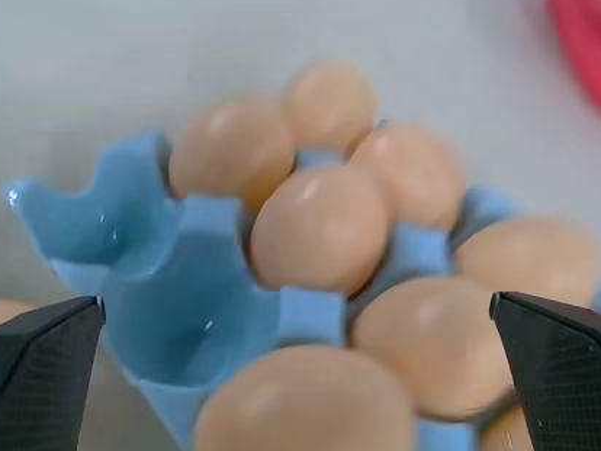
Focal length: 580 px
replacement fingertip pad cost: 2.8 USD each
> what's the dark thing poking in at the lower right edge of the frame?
a gripper finger
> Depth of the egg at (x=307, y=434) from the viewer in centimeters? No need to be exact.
13 centimeters
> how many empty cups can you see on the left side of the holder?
There are two empty cups.
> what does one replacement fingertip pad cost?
One replacement fingertip pad costs 2.8 USD.
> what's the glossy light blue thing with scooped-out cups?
an egg tray
